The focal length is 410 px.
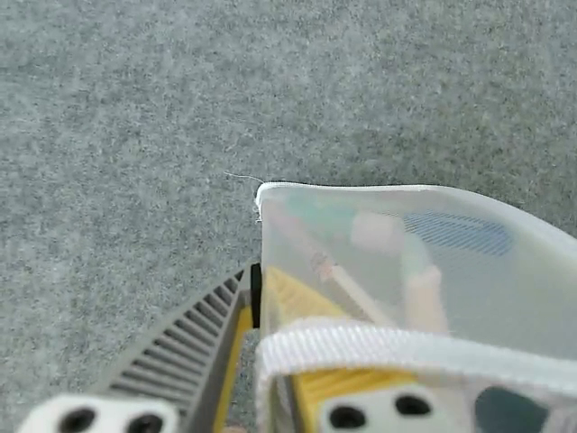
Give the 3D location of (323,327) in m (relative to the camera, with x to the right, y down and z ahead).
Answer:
(0.008, 0.021, 0.074)

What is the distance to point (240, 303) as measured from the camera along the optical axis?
0.288ft

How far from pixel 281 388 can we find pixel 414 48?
23.5cm

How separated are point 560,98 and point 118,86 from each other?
0.890 ft

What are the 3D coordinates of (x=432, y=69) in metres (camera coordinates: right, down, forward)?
(0.093, -0.087, 0.251)

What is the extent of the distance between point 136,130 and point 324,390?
207 mm

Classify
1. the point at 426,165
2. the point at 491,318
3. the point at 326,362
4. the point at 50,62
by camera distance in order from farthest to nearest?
the point at 426,165
the point at 50,62
the point at 491,318
the point at 326,362

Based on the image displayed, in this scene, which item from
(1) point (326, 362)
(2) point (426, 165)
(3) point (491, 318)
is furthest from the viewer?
(2) point (426, 165)

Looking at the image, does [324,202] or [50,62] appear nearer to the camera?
[324,202]

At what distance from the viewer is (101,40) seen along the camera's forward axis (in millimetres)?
227

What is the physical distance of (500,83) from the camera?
0.843ft

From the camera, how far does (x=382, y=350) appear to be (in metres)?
0.068

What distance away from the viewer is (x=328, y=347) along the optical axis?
68 millimetres

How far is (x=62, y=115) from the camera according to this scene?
228 millimetres

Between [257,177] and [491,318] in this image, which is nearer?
[491,318]

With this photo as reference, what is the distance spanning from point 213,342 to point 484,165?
0.242 m

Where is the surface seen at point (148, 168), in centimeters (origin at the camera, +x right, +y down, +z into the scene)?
(-7.6, -2.5, 23.7)

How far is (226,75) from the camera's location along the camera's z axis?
23.7cm

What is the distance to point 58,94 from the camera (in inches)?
8.94

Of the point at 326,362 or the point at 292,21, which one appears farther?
the point at 292,21

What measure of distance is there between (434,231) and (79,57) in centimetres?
20.8

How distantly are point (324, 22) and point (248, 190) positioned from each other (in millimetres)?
108

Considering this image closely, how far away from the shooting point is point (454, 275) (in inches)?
7.33
